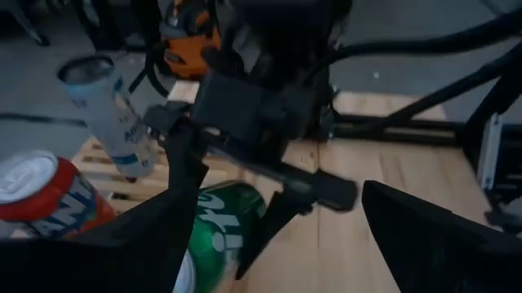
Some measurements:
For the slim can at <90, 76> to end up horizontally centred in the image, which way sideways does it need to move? Right.
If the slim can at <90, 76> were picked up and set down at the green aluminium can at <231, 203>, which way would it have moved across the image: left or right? Right.
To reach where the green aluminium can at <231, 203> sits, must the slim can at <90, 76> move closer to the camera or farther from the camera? Closer.
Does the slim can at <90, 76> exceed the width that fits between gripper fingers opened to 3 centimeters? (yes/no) Yes.
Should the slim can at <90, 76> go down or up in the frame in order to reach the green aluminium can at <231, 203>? Down.
